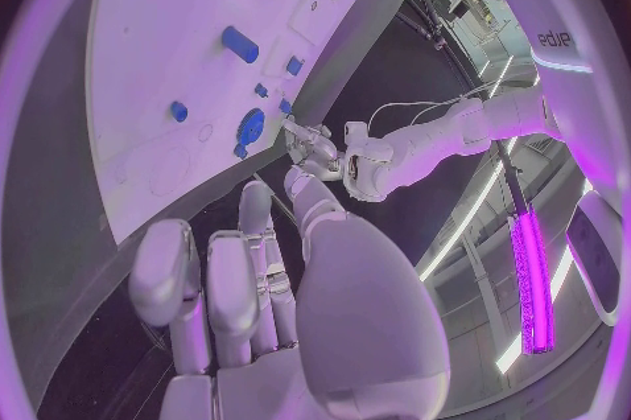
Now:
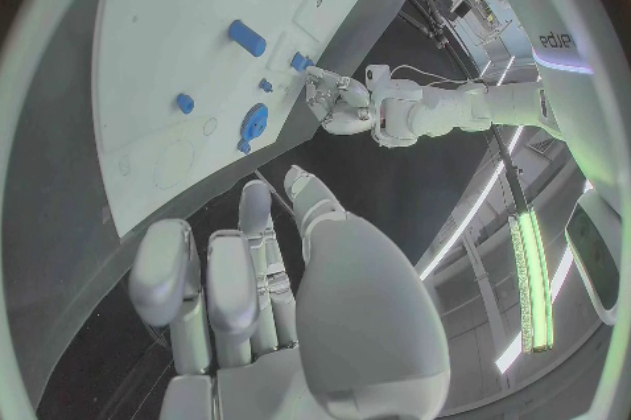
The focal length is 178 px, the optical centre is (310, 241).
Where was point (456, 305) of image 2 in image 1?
[456, 306]
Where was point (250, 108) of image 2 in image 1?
[245, 114]
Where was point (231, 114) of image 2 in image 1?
[227, 120]
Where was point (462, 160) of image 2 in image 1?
[461, 160]
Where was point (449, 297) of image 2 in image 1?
[449, 298]
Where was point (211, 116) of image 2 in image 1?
[207, 123]
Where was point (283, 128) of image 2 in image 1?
[280, 132]
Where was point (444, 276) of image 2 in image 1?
[444, 277]
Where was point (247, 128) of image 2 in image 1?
[243, 134]
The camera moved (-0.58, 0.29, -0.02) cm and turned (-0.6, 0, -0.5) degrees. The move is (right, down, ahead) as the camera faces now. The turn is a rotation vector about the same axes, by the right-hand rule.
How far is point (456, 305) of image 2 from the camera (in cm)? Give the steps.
Same point in image 1: (456, 306)
Lens distortion: too large to triangulate
Depth ≈ 210.1 cm
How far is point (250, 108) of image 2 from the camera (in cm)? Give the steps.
Same point in image 1: (245, 114)
Lens distortion: too large to triangulate
Depth ≈ 25.4 cm
